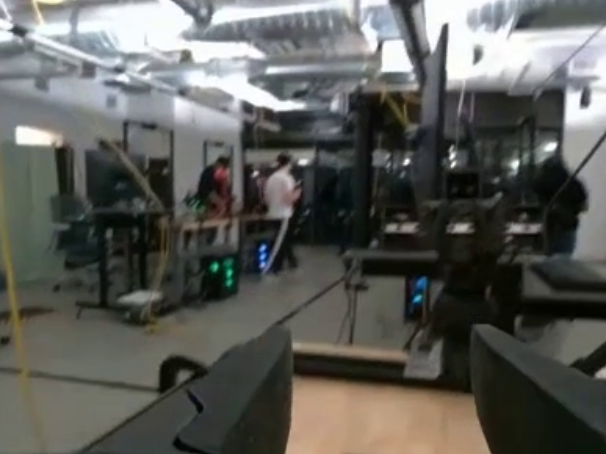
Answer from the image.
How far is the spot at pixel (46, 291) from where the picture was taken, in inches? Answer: 214.6 in.
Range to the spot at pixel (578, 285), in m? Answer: 1.140 m.
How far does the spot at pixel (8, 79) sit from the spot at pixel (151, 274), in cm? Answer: 261.0 cm.
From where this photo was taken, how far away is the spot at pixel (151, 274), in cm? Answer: 518.4 cm.
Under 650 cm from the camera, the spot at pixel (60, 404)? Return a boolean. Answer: True
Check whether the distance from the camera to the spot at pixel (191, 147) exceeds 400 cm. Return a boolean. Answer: True
